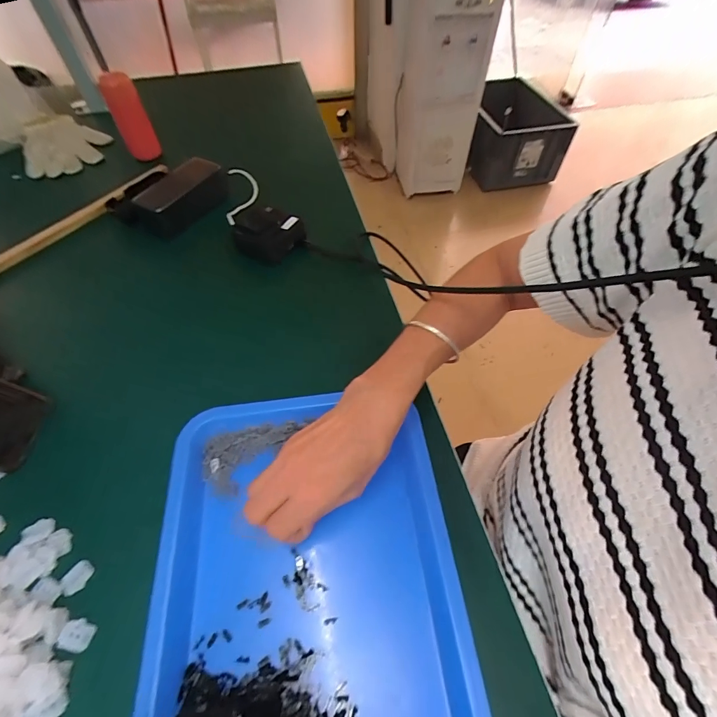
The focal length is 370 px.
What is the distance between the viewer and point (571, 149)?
5.424 feet

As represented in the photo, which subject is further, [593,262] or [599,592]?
[593,262]

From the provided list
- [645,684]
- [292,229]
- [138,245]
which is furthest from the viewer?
[138,245]

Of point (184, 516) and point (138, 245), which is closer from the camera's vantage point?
point (184, 516)

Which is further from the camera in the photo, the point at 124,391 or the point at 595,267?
the point at 124,391

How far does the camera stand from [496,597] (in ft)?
1.038

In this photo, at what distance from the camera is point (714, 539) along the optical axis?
6.65 inches

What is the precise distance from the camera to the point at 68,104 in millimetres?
742

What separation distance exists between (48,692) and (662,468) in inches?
16.46

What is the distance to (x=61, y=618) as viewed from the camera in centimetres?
28.1

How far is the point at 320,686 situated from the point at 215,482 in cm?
17.4

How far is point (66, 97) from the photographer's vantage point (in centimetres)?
73.7

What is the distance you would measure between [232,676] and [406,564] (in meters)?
0.147

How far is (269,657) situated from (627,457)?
0.912 ft

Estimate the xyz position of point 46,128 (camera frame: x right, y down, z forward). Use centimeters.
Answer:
(-56.4, -41.7, 66.3)

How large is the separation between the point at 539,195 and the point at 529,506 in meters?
1.806

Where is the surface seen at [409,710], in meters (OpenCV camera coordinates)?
(0.035, 0.242, 0.252)

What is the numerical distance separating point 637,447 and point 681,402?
3.3cm

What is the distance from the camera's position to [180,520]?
31.0 centimetres

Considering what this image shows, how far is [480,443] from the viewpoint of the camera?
48.8 cm

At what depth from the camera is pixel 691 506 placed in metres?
0.181

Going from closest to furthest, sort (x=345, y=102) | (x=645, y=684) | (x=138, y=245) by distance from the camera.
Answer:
(x=645, y=684)
(x=138, y=245)
(x=345, y=102)

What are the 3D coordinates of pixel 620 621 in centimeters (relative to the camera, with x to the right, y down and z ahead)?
(14.1, 14.2, 19.7)
